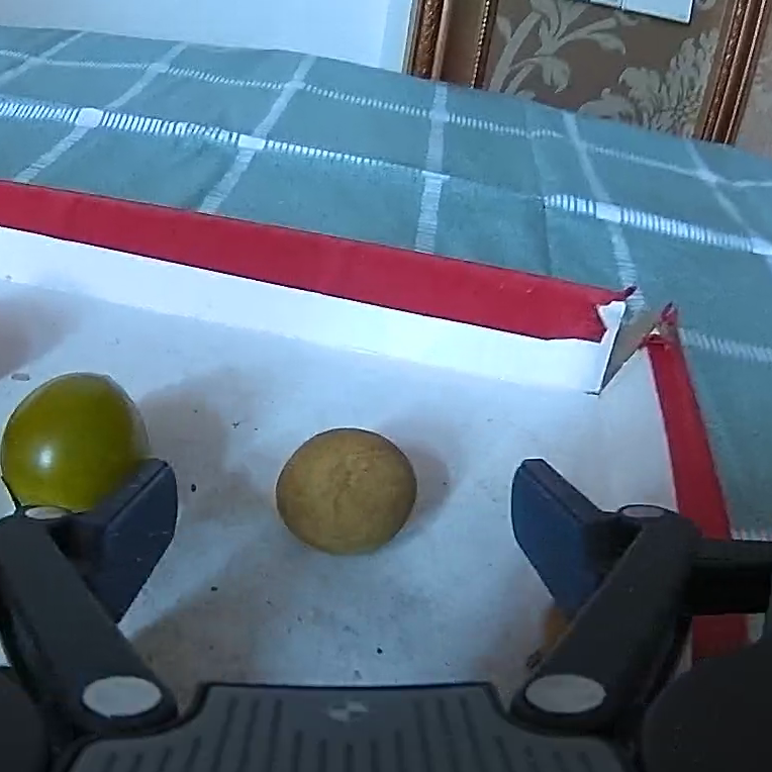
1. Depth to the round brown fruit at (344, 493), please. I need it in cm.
around 15.6 centimetres
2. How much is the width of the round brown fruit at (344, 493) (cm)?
around 3.0 centimetres
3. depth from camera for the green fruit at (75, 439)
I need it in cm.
around 14.4 centimetres
